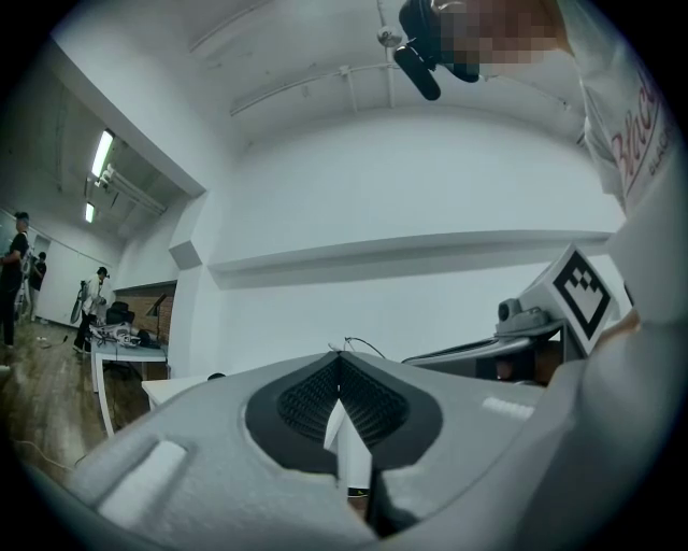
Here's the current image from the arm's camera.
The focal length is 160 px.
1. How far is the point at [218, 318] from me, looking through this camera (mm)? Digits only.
1046
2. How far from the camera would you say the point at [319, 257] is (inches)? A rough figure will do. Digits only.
38
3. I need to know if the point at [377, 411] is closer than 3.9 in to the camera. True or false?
true
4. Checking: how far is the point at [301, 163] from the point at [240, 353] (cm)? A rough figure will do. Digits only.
146
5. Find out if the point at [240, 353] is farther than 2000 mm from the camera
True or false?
false
